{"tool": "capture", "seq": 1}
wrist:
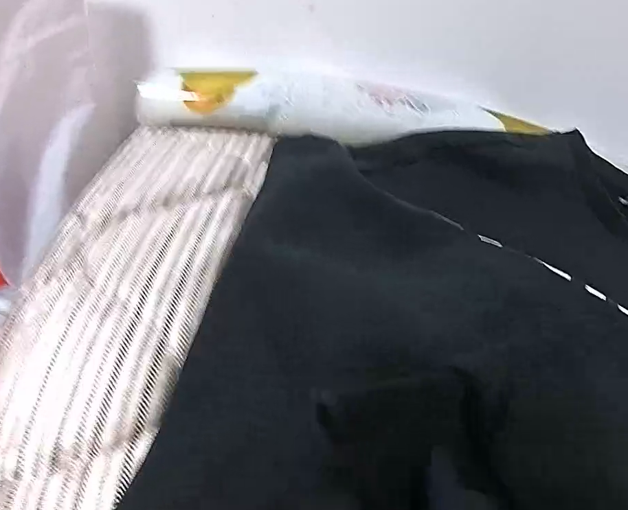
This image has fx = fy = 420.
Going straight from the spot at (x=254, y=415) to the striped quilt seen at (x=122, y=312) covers 0.08 m.
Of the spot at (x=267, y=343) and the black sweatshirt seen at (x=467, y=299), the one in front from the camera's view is the spot at (x=267, y=343).
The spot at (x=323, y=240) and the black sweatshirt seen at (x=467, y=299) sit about 0.07 m from each other.
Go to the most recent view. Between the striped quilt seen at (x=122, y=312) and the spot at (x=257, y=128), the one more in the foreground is the striped quilt seen at (x=122, y=312).
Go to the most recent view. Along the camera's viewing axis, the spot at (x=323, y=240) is 0.18 m out.
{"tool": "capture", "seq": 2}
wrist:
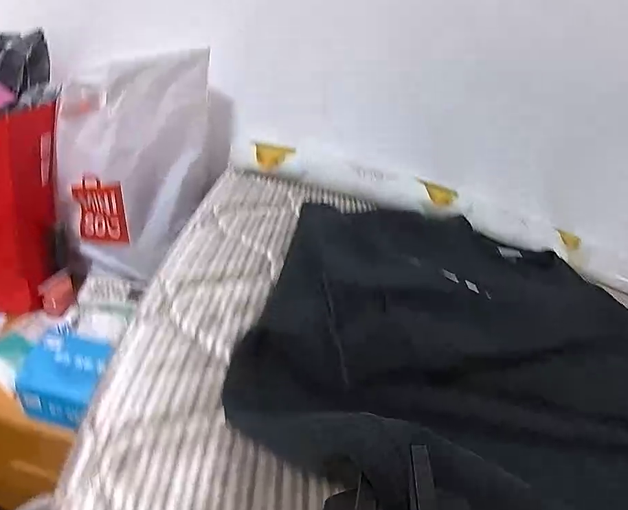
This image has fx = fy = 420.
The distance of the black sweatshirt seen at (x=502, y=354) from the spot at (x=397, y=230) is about 0.20 m.
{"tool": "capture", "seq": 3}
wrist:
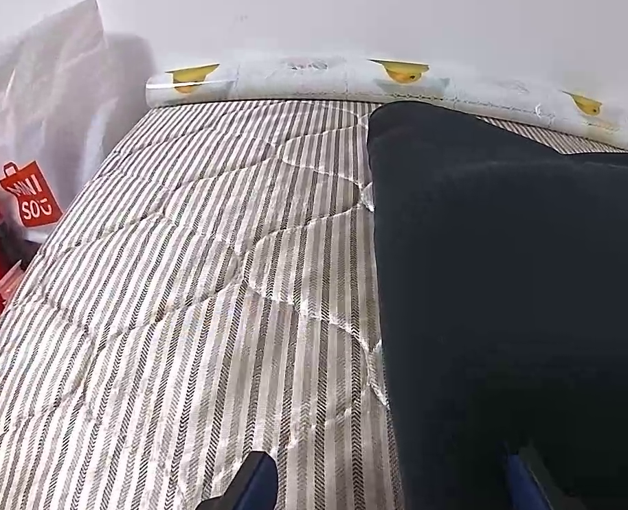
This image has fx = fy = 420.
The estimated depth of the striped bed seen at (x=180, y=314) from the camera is 0.22 m.
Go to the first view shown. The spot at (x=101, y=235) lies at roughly 0.21 m from the camera.
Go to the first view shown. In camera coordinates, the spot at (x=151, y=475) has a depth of 0.11 m.
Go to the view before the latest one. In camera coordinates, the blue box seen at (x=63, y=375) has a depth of 0.36 m.
